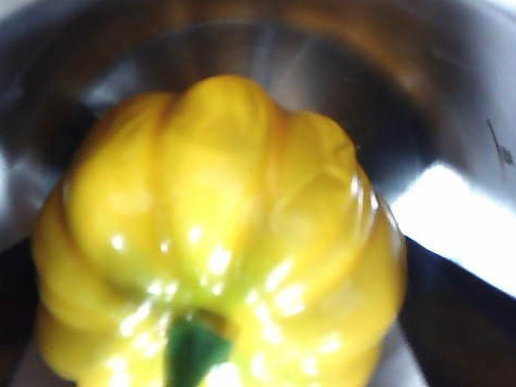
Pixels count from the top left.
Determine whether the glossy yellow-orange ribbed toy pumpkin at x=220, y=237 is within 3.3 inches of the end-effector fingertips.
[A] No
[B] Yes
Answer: B
